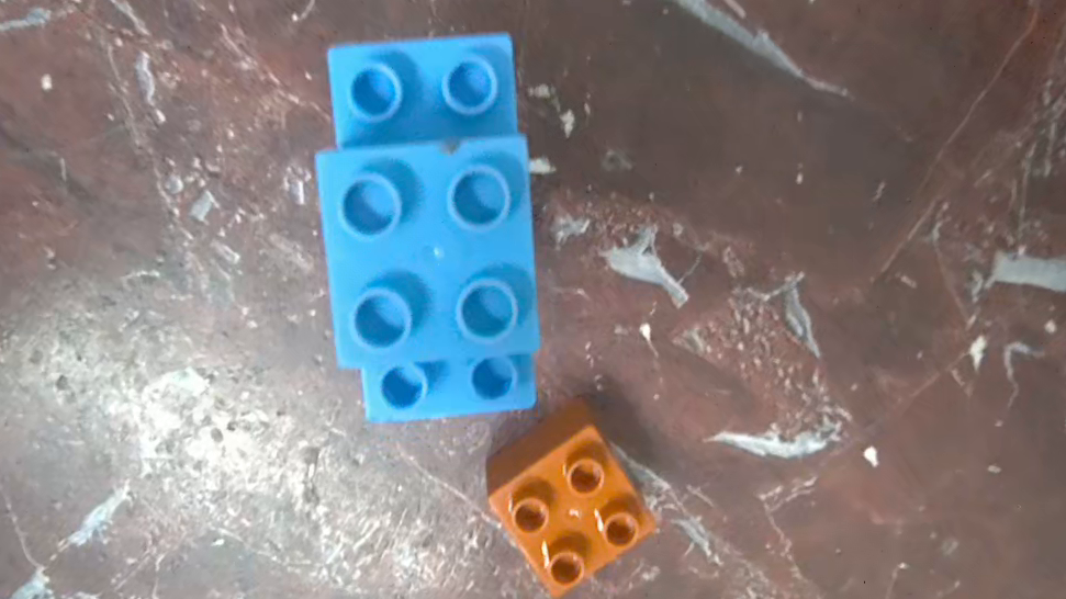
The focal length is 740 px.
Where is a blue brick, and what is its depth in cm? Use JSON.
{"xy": [411, 91], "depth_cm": 12.7}
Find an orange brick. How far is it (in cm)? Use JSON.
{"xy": [572, 511], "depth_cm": 18.5}
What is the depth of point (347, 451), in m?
0.197
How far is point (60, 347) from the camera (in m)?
0.187
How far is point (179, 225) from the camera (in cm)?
18.4
